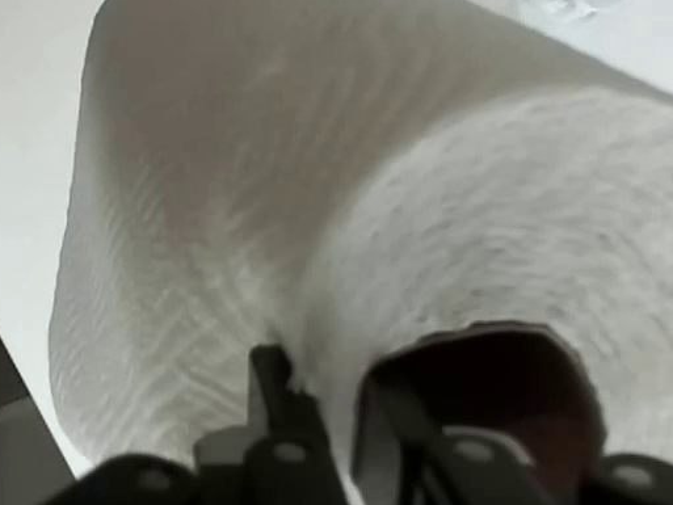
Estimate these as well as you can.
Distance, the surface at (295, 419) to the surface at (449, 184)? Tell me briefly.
They're about 4.5 cm apart.
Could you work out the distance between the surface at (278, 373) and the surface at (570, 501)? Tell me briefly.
About 4.8 cm apart.
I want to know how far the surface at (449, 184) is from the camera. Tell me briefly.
About 15.8 cm.
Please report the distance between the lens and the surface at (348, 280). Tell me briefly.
Estimated at 15.8 cm.
